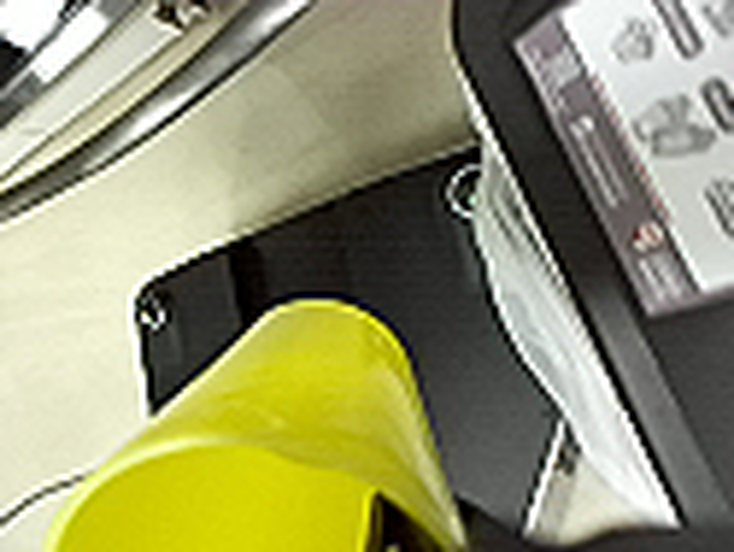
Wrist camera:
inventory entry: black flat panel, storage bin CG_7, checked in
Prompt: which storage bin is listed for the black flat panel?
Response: bin CG_7

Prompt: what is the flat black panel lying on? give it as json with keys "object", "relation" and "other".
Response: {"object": "flat black panel", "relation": "on", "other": "pale surface"}

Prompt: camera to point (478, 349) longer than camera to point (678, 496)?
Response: Yes.

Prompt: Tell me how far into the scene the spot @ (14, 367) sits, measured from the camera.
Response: 1.587 m.

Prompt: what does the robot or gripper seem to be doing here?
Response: maybe handling or reaching past a yellow curved object

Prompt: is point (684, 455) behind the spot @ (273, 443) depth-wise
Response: Yes.

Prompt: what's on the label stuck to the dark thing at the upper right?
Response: it has small grey pictures on a pale background, with a darker strip along one side.

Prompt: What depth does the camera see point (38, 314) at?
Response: 1.486 m.

